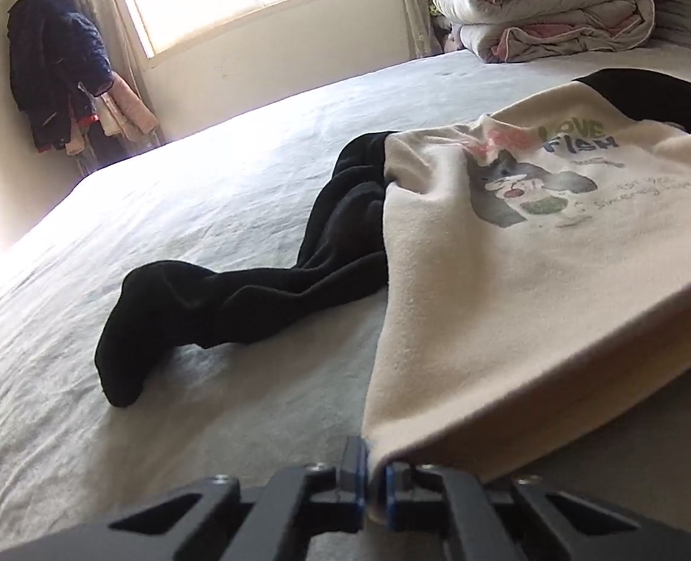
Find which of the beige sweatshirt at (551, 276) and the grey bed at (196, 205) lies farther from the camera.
The grey bed.
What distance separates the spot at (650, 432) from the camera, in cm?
12.8 cm.
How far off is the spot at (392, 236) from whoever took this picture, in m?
0.253 m.
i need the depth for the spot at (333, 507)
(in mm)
91 mm.
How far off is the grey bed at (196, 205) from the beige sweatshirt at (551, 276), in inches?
17.8 in.
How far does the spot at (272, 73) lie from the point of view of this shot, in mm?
2312 mm.
